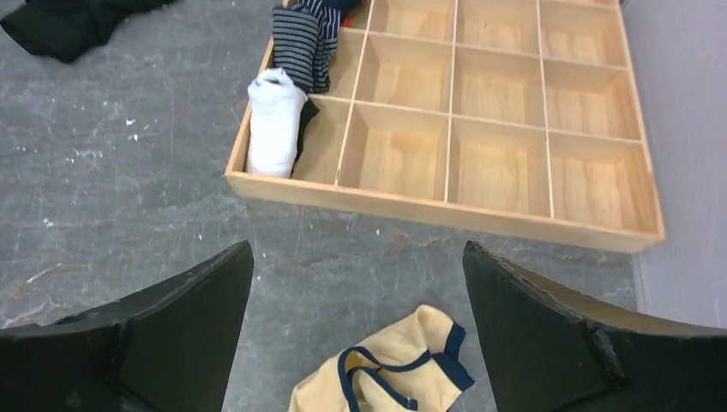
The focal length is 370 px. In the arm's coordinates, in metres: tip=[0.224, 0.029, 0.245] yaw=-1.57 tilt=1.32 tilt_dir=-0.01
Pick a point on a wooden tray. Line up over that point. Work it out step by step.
Wooden tray: at (476, 132)
Where the gripper would land: (352, 324)
Gap right in the picture ≈ 0.139 m
Gap up in the picture ≈ 0.208 m
Picture right, in the arm's axes = (cos(yaw), sin(yaw)) = (cos(-1.57), sin(-1.57)) = (0.001, -1.000)
Picture up, in the arm's axes = (-sin(yaw), cos(yaw)) = (1.000, 0.001)
Move = gap right × picture right + gap up × picture up = 0.139 × (0.001, -1.000) + 0.208 × (1.000, 0.001) = (0.208, -0.139) m
Target = tip + move = (0.224, 0.029) + (0.208, -0.139) = (0.432, -0.110) m
Distance to move = √(0.208² + (-0.139)²) = 0.250 m
Lined up to begin with (within 0.02 m)? 0.250 ≥ 0.02, so no
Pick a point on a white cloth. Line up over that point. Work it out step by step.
White cloth: at (279, 99)
Where the gripper would land: (352, 324)
Gap right in the picture ≈ -0.076 m
Gap up in the picture ≈ 0.201 m
Picture right, in the arm's axes = (cos(yaw), sin(yaw)) = (cos(-1.57), sin(-1.57)) = (0.001, -1.000)
Picture up, in the arm's axes = (-sin(yaw), cos(yaw)) = (1.000, 0.001)
Move = gap right × picture right + gap up × picture up = -0.076 × (0.001, -1.000) + 0.201 × (1.000, 0.001) = (0.201, 0.076) m
Target = tip + move = (0.224, 0.029) + (0.201, 0.076) = (0.425, 0.105) m
Distance to move = √(0.201² + 0.076²) = 0.215 m
Lined up to begin with (within 0.02 m)? 0.215 ≥ 0.02, so no
